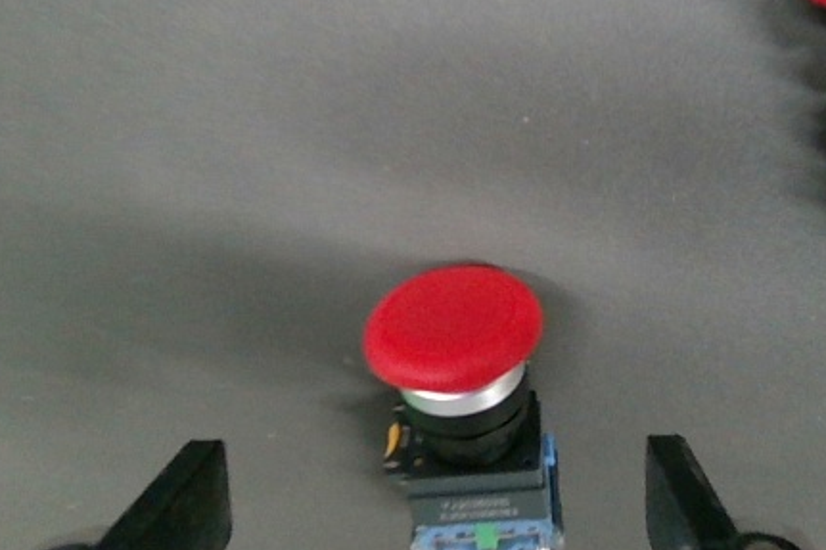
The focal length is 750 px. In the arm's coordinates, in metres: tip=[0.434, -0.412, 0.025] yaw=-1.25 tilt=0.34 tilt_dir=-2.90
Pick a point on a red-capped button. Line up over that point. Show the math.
Red-capped button: pixel (464, 426)
Spot straight below the gripper: (440, 482)
Gap right in the picture ≈ 0.005 m
Gap up in the picture ≈ 0.015 m
Picture right, in the arm's axes = (cos(yaw), sin(yaw)) = (cos(-1.25), sin(-1.25)) = (0.315, -0.949)
Picture up, in the arm's axes = (-sin(yaw), cos(yaw)) = (0.949, 0.315)
Move = gap right × picture right + gap up × picture up = 0.005 × (0.315, -0.949) + 0.015 × (0.949, 0.315) = (0.016, 0.000) m
New position = tip + move = (0.434, -0.412) + (0.016, 0.000) = (0.450, -0.412) m
Distance to move = √(0.016² + 0.000²) = 0.016 m
Lined up to begin with (within 0.02 m)? 0.016 < 0.02, so yes
